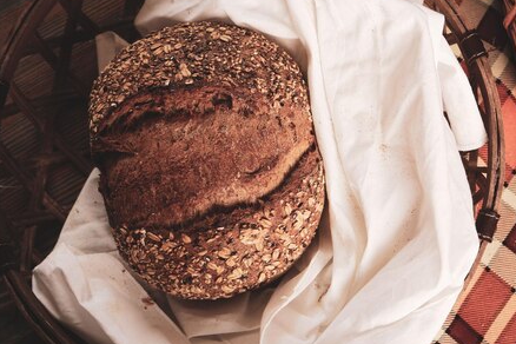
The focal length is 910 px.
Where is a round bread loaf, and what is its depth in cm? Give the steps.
Location: (206, 159)
Edges: (183, 25), (230, 293)
Apparent size = √((230 − 183)² + (293 − 25)²) = 272 px
Physical size ≈ 20.5 cm
Depth = focal length × physical size ÷ apparent size = 910 × 20.5 ÷ 272 = 68.6 cm
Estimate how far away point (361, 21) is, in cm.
73.0
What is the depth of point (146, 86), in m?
0.689
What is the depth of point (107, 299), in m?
0.718
